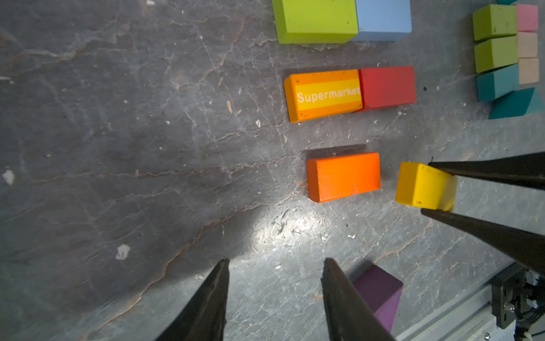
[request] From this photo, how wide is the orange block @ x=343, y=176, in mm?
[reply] 30 mm
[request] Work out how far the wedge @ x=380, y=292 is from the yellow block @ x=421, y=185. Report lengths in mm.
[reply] 89 mm
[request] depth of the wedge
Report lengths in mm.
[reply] 157 mm
